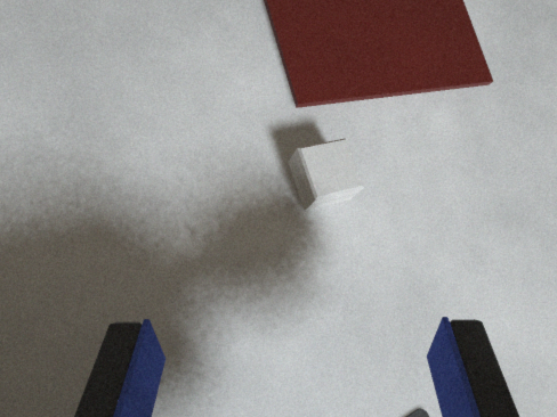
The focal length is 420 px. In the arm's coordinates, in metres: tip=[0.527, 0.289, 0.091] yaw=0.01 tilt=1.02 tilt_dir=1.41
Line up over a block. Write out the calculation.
Block: at (324, 173)
Spot straight below the gripper: (268, 339)
Offset right in the picture ≈ 0.017 m
Offset up in the picture ≈ 0.058 m
Picture right, in the arm's axes = (cos(yaw), sin(yaw)) = (cos(0.01), sin(0.01)) = (1.000, 0.010)
Picture up, in the arm's axes = (-sin(yaw), cos(yaw)) = (-0.010, 1.000)
Move = offset right × picture right + offset up × picture up = 0.017 × (1.000, 0.010) + 0.058 × (-0.010, 1.000) = (0.016, 0.058) m
Target = tip + move = (0.527, 0.289) + (0.016, 0.058) = (0.543, 0.347) m
Distance to move = √(0.016² + 0.058²) = 0.060 m
Lined up already (within 0.02 m)? 0.060 ≥ 0.02, so no
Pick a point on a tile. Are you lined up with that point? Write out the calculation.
Tile: at (372, 38)
Spot straight below the gripper: (268, 339)
Offset right in the picture ≈ 0.044 m
Offset up in the picture ≈ 0.130 m
Picture right, in the arm's axes = (cos(yaw), sin(yaw)) = (cos(0.01), sin(0.01)) = (1.000, 0.010)
Picture up, in the arm's axes = (-sin(yaw), cos(yaw)) = (-0.010, 1.000)
Move = offset right × picture right + offset up × picture up = 0.044 × (1.000, 0.010) + 0.130 × (-0.010, 1.000) = (0.043, 0.130) m
Target = tip + move = (0.527, 0.289) + (0.043, 0.130) = (0.570, 0.419) m
Distance to move = √(0.043² + 0.130²) = 0.137 m
Lined up (within 0.02 m)? 0.137 ≥ 0.02, so no
